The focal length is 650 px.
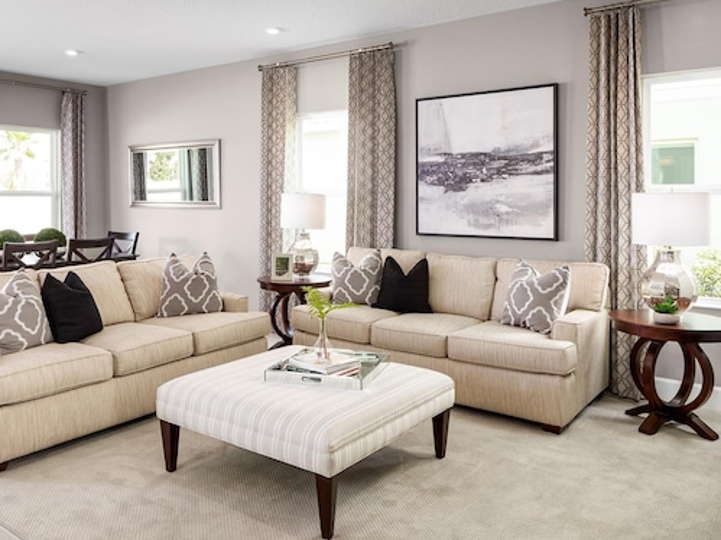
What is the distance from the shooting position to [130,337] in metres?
3.82

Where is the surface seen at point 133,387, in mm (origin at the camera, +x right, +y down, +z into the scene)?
(-1293, 671, 3635)

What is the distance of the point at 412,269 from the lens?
4758 millimetres

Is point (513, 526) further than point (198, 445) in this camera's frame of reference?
No

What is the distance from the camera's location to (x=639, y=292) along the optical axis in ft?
14.0

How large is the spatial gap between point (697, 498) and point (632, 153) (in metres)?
2.27

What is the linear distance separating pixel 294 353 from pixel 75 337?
1.30m

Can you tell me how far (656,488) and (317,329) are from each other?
2.54m

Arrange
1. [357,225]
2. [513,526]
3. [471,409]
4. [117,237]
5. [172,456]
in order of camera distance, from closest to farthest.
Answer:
1. [513,526]
2. [172,456]
3. [471,409]
4. [357,225]
5. [117,237]

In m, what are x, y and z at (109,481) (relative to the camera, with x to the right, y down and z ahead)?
(-1.16, 0.97, 2.92)

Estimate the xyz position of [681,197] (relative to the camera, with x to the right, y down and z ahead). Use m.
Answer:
(1.75, -0.40, 3.61)

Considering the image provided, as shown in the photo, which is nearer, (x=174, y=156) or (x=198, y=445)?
(x=198, y=445)

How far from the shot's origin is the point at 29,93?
7.12 meters

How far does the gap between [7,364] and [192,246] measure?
4015 mm

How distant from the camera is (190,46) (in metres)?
5.87

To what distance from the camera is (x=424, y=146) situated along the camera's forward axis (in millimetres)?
5230

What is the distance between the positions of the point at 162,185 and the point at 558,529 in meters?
5.94

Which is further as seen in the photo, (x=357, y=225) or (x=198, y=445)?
(x=357, y=225)

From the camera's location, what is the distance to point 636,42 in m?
4.24

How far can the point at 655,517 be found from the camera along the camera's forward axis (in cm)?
266

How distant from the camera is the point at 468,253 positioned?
5.10 meters

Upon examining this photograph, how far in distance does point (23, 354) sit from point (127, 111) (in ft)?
16.1

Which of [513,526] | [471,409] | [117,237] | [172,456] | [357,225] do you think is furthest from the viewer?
[117,237]
